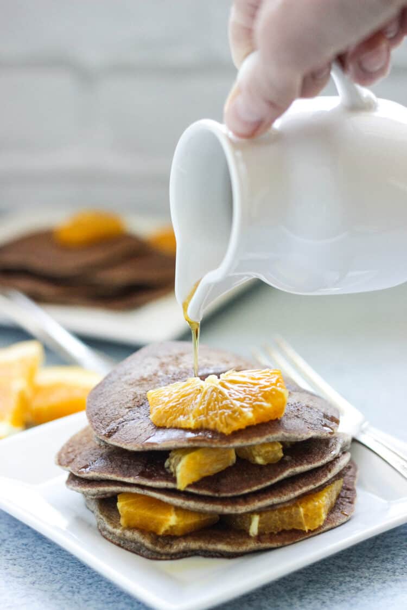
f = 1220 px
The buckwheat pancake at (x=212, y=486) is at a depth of 46.6 cm.
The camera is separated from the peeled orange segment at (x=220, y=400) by 47.4 cm.
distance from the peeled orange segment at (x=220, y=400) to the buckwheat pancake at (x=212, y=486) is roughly 3.3 cm
